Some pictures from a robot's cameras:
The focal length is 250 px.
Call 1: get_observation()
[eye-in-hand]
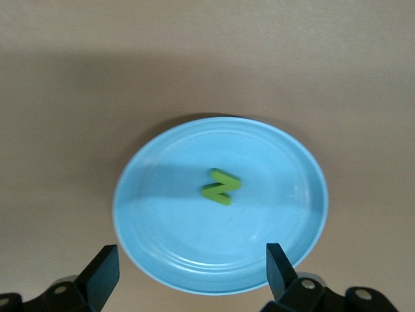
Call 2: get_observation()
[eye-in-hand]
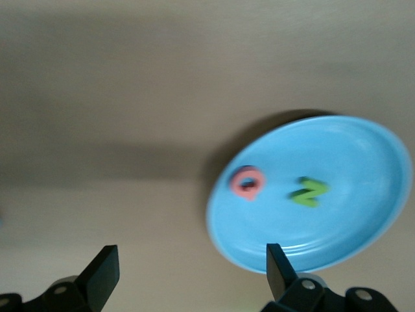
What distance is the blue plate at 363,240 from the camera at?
Depth: 11.1 in.
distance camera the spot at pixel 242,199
That's 10.2 in.
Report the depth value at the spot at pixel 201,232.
Maybe 11.3 in.
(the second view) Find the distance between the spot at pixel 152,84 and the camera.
8.0 in from the camera.
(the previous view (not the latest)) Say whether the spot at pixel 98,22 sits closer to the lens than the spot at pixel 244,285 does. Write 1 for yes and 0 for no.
1
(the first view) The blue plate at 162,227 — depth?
The depth is 10.1 in.
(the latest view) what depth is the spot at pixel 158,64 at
About 7.7 in.
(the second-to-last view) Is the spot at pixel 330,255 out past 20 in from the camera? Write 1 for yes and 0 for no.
0
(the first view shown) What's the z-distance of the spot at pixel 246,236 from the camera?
Estimated at 10.5 in.
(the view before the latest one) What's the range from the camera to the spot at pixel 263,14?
Approximately 7.5 in.
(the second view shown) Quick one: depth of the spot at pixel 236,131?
Roughly 9.0 in from the viewpoint.
